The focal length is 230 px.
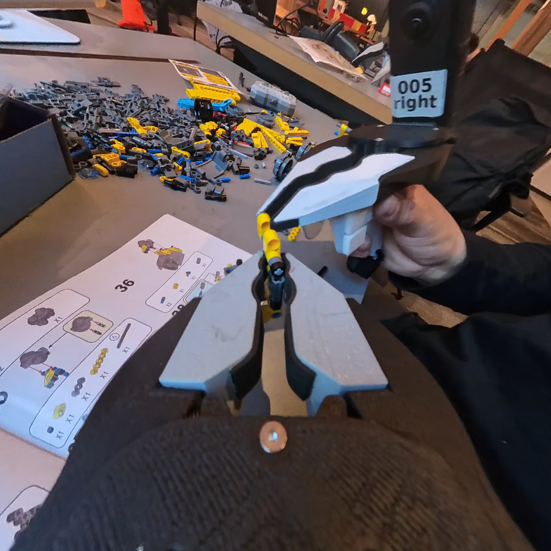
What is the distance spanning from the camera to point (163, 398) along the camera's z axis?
6.0 centimetres

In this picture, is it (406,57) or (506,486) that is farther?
(406,57)

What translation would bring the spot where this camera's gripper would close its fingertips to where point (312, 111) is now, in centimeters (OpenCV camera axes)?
(10.3, -43.4, 48.0)

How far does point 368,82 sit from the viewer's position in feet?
2.409

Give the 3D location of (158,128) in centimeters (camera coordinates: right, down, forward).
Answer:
(-16.7, -21.0, 33.1)

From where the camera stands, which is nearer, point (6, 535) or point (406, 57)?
point (6, 535)

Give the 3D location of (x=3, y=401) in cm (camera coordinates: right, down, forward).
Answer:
(-13.1, 6.1, 11.2)

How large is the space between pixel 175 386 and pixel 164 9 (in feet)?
8.551

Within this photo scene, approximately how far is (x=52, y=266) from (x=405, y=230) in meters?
0.266

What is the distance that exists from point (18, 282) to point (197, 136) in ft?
0.936

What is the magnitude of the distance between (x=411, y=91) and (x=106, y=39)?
0.642m

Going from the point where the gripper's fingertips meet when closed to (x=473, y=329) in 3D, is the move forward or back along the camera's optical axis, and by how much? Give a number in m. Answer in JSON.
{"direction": "forward", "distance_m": 0.071}

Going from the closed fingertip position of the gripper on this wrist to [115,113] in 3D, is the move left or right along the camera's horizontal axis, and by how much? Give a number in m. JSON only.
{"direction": "left", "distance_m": 0.208}

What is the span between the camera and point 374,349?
74 millimetres

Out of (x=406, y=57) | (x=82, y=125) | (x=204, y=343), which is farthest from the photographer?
(x=82, y=125)

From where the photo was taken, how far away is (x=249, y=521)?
0.039 metres

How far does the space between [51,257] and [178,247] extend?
8.8cm

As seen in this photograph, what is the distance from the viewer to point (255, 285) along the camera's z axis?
10.4 cm

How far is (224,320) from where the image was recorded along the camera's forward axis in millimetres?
84

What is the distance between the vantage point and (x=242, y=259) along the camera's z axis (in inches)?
9.03

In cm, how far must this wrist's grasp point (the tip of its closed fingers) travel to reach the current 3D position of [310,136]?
46.5

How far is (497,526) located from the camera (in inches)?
1.64

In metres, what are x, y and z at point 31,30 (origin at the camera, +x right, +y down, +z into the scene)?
(-0.405, -0.406, 0.383)

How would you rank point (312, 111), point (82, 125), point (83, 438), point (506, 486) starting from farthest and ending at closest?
point (312, 111)
point (82, 125)
point (506, 486)
point (83, 438)

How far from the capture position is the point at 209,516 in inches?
1.56

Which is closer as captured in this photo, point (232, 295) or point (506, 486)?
point (232, 295)

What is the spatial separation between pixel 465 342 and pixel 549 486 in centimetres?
10.8
